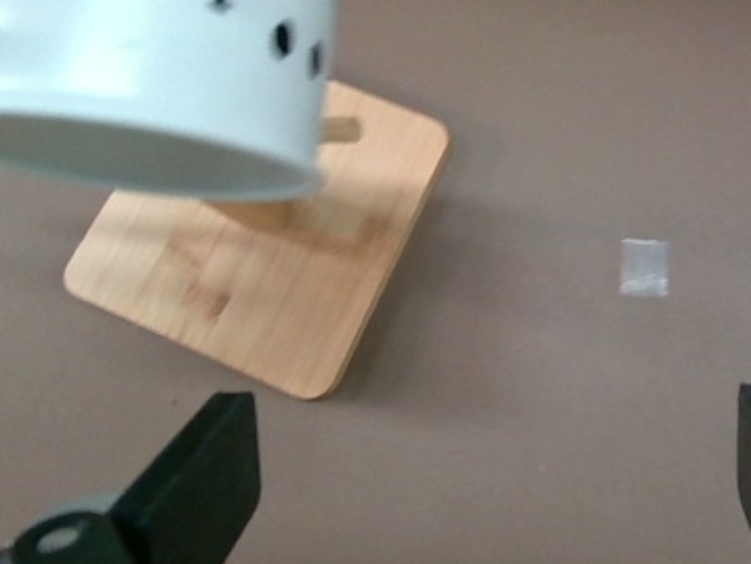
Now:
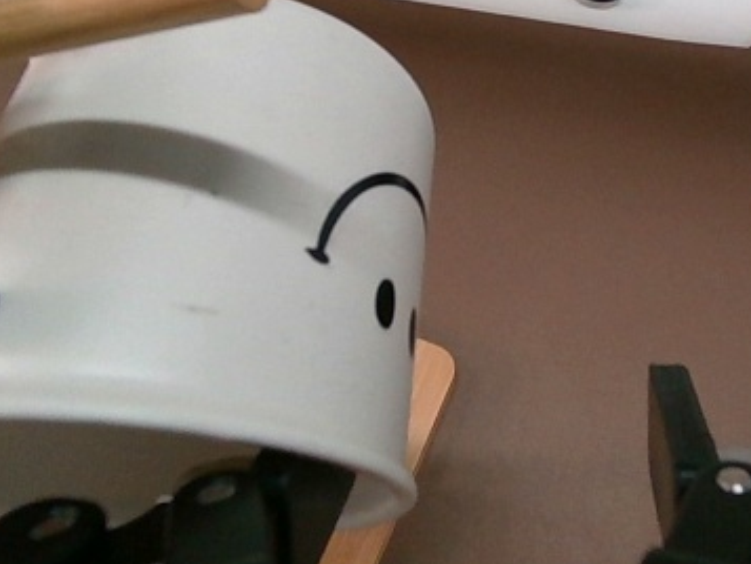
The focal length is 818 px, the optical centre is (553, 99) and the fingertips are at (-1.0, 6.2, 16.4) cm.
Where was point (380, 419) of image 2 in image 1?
[279, 122]
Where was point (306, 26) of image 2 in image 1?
out of view
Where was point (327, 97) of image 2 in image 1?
out of view
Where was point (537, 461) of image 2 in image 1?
[518, 216]
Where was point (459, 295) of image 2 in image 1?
[454, 76]
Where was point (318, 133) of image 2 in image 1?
out of view
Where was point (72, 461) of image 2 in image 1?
[75, 144]
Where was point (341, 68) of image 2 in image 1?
out of view
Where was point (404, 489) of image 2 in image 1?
[303, 174]
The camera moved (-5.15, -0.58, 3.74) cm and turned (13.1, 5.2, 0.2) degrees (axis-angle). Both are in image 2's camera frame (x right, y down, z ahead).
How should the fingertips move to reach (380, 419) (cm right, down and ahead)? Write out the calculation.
In image 1: (279, 122)
Lens distortion: small
Without the rotation = (279, 122) rotated by (-13.1, -5.2, -0.2) degrees = (183, 319)
Parallax in x = 183 − 380 = -197 px
Pixels from centre = 183 − 553 = -370 px
Depth = (focal length × move right − pixels from centre × move ahead) / parallax = (818 × (-5.15) − (-370) × 3.74) / (-197) = (-4212.7 − (-1383.8)) / (-197) = -2828.9 / (-197) = 14.4 cm
Right of the camera = (x − centre x) × depth / focal length = (380 − 553) × 14.4 / 818 = -3.0 cm
Down from the camera = (y − centre y) × depth / focal length = (419 − 99) × 14.4 / 818 = 5.6 cm
Offset = (right, down, depth) − fingertips = (-3.0, 5.6, 14.4) − (-1.0, 6.2, 16.4) = (-2.0, -0.6, -2.0) cm
Between the fingers? maybe
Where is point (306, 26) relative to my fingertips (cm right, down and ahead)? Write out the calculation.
In image 1: out of view, so can't triangulate
Depth ≈ 15.8 cm
Right of the camera = (x − centre x) × depth / focal length = (306 − 553) × 15.8 / 818 = -4.8 cm
Down from the camera = (y − centre y) × depth / focal length = (26 − 99) × 15.8 / 818 = -1.4 cm
Offset = (right, down, depth) − fingertips = (-4.8, -1.4, 15.8) − (-1.0, 6.2, 16.4) = (-3.8, -7.6, -0.6) cm
Between the fingers? no
